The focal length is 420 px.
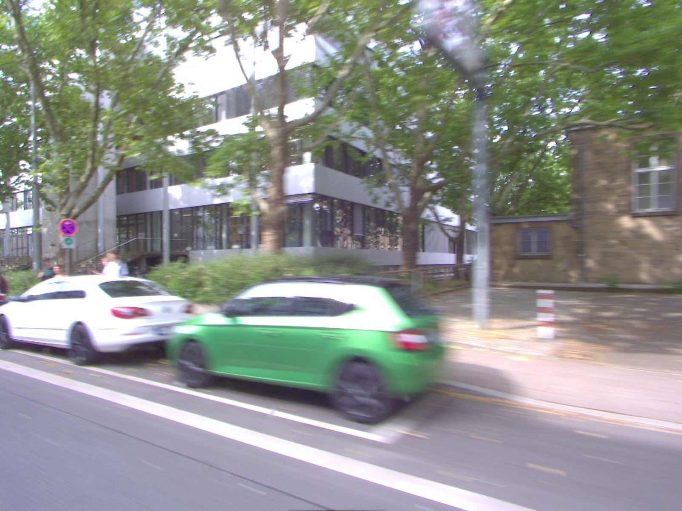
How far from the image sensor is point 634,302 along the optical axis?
14.1 m

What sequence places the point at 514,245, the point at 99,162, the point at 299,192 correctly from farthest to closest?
the point at 299,192 > the point at 514,245 > the point at 99,162

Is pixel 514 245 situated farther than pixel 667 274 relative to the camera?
Yes

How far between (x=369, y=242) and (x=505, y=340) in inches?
931

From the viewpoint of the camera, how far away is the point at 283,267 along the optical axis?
385 inches

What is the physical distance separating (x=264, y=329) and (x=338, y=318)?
36.5 inches

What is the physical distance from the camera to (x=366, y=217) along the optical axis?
107ft

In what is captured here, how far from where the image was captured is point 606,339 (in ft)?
26.5

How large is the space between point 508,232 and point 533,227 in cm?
118

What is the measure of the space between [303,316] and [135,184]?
115 ft

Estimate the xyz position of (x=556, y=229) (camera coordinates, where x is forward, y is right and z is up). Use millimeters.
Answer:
(20551, 10449, 1194)

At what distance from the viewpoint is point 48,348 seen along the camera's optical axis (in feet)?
26.3

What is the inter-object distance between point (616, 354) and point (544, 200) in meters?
28.7

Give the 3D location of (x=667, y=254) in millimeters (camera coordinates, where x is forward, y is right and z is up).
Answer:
(18324, 14078, 33)

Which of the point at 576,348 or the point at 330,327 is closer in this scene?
the point at 330,327

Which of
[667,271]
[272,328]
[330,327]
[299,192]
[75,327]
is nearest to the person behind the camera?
[330,327]

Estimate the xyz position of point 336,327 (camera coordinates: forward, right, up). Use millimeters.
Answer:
(4403, -55, -727)

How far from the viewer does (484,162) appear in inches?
334

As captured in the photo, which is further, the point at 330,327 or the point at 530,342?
the point at 530,342

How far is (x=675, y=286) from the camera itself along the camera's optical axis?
650 inches

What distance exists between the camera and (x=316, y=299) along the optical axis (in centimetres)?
492

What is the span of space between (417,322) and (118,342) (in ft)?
15.6

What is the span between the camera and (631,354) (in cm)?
690
